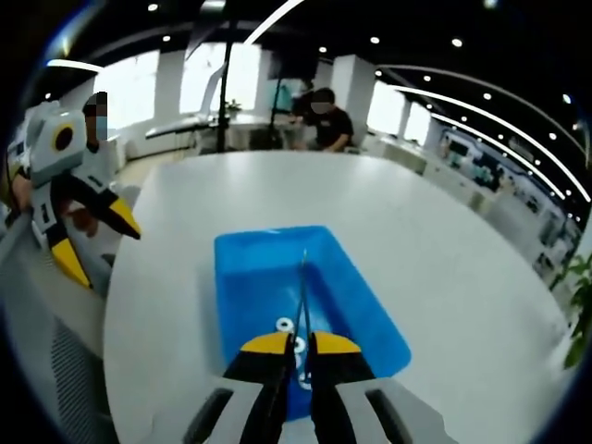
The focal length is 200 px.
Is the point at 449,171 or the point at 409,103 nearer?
the point at 449,171

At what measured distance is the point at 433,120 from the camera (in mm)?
4103

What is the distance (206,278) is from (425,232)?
16.77 inches

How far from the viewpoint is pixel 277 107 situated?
1.58 metres

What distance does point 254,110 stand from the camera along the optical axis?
129.60 inches

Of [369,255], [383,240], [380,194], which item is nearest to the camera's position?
[369,255]

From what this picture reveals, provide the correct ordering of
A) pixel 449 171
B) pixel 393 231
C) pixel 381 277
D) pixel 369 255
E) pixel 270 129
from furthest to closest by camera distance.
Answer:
pixel 449 171, pixel 270 129, pixel 393 231, pixel 369 255, pixel 381 277

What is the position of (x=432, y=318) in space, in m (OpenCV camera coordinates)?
(0.172, 0.107, 0.194)

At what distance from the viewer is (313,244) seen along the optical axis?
230 mm

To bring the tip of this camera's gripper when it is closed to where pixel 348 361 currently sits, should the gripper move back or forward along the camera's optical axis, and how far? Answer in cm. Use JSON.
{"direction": "back", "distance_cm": 5.6}

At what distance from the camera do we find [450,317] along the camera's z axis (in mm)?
194

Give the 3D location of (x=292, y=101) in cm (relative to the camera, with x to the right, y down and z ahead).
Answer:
(-6.1, -127.6, 153.0)

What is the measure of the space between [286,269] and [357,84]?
3958mm

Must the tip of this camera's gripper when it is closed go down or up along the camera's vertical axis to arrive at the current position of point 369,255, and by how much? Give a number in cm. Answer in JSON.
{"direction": "up", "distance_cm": 3.2}

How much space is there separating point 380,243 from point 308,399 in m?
0.26

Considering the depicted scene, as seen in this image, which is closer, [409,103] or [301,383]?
[301,383]

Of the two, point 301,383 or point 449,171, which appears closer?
point 301,383

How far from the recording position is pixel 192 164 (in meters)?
0.51

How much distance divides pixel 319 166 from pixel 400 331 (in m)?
0.55

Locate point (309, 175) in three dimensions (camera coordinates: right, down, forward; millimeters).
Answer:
(28, -169, 523)

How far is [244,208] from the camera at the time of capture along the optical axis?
338 mm

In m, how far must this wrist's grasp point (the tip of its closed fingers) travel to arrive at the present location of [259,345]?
0.05

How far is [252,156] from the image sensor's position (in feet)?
2.01

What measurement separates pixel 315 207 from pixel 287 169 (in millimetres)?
223

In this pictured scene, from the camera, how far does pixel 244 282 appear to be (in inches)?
8.24

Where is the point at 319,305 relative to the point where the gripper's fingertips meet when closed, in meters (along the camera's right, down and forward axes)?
(0.018, 0.012, 0.073)

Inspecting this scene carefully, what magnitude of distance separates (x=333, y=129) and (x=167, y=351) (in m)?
2.06
